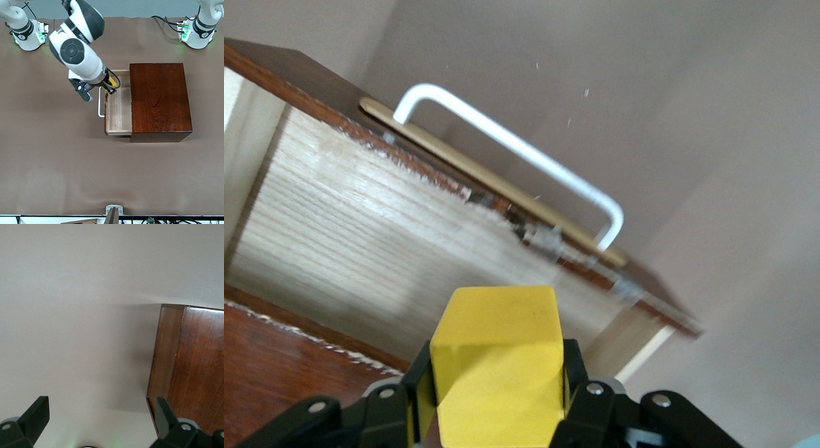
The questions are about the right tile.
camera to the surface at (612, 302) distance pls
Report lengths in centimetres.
It's roughly 31.2 centimetres from the lens.
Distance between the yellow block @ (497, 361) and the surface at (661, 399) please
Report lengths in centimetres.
5.5 centimetres
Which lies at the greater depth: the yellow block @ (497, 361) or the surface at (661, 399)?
I'd go with the yellow block @ (497, 361).
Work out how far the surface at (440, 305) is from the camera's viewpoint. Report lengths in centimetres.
About 30.5 centimetres from the camera.
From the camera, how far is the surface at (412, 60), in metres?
Its depth is about 0.339 metres.
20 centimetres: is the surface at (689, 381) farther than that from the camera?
Yes
